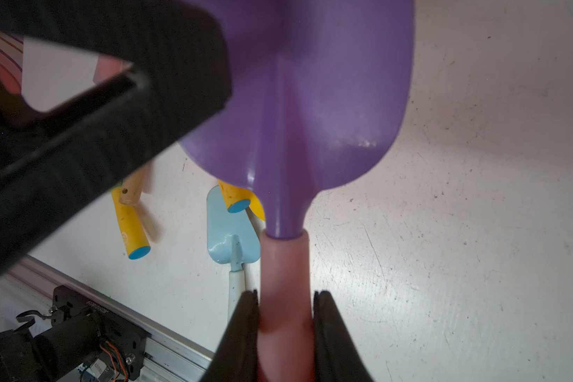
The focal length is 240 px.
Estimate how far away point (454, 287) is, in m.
0.216
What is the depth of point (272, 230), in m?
0.084
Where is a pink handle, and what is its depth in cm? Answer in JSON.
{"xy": [286, 325], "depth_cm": 7.7}
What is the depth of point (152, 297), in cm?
33.4
